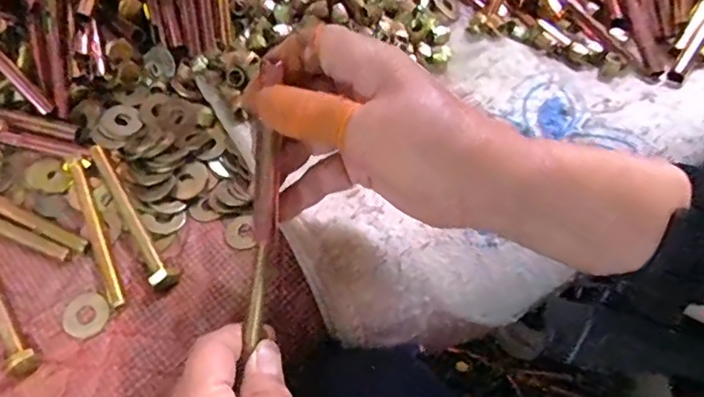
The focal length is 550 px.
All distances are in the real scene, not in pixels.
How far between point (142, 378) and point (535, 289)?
0.748 ft

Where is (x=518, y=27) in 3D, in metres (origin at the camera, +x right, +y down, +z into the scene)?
(0.122, -0.125, 0.417)

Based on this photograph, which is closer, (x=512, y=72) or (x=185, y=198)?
(x=185, y=198)

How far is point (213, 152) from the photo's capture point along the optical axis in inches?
13.83

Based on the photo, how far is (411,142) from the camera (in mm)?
232

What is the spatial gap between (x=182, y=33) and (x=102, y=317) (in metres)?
0.20

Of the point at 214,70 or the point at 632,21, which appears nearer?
the point at 214,70

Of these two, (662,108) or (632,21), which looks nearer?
(662,108)

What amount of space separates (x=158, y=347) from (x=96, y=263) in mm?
63

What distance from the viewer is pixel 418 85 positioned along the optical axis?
236 millimetres

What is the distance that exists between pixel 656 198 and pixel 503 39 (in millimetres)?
204

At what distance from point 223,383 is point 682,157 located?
31.6cm

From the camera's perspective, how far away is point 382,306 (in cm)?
30.1

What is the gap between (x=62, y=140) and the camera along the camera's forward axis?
33.9cm

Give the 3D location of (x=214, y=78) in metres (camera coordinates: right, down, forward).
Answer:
(-0.093, -0.081, 0.366)

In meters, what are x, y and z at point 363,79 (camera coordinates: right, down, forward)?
(0.005, -0.052, 0.246)

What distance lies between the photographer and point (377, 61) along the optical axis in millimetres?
244

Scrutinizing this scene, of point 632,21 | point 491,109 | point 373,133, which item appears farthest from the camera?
point 632,21

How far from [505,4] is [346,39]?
237 millimetres

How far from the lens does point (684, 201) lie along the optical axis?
241 millimetres

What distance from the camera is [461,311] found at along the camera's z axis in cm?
31.6

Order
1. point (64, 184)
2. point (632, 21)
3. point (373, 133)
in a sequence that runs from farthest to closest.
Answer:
1. point (632, 21)
2. point (64, 184)
3. point (373, 133)

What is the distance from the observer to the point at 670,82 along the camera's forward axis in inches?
15.74
